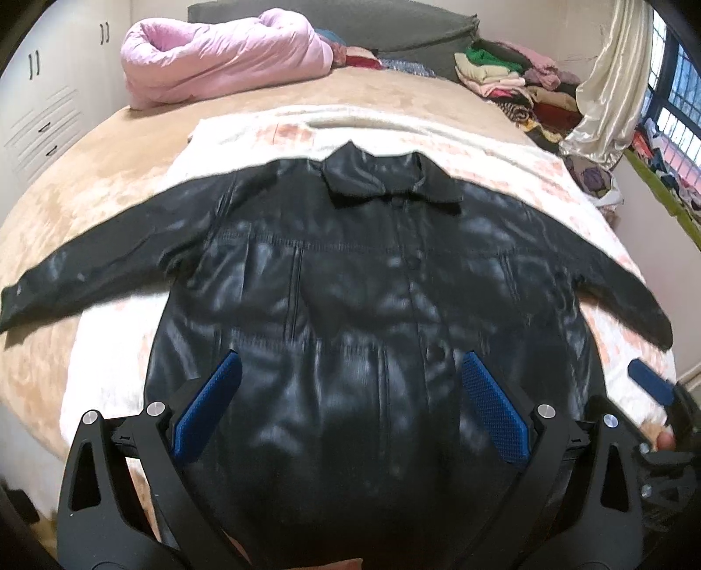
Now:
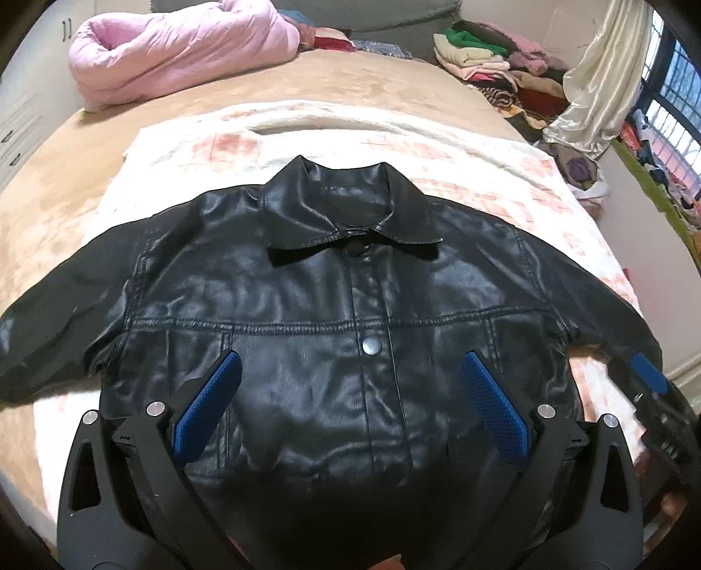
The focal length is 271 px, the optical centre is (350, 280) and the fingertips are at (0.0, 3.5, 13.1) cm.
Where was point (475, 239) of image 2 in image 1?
[491, 206]
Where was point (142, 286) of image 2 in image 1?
[226, 211]
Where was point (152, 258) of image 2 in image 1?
[236, 194]
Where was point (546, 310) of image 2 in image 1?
[551, 256]
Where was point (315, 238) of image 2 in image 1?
[367, 191]
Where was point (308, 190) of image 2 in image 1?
[360, 162]
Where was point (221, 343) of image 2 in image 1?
[294, 253]
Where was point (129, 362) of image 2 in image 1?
[207, 264]
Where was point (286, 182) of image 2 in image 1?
[343, 156]
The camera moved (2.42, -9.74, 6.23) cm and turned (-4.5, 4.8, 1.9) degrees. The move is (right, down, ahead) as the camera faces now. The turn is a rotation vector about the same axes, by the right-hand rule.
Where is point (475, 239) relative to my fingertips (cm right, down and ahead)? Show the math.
In image 1: (491, 206)
Lens distortion: too large to triangulate
Estimated depth: about 30.3 cm
Right of the camera: about 15.3 cm
Down from the camera: about -5.0 cm
From the fingertips = (right, down, depth) - fingertips = (15.3, -5.0, 30.3) - (0.0, 3.5, 13.1) = (15.3, -8.5, 17.2) cm
Between the fingers? no
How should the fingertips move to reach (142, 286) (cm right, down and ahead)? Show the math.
In image 1: (226, 211)
Lens distortion: too large to triangulate
Estimated depth: about 19.2 cm
Right of the camera: about -18.8 cm
Down from the camera: about 0.6 cm
From the fingertips = (right, down, depth) - fingertips = (-18.8, 0.6, 19.2) - (0.0, 3.5, 13.1) = (-18.8, -2.9, 6.1) cm
Between the fingers? no
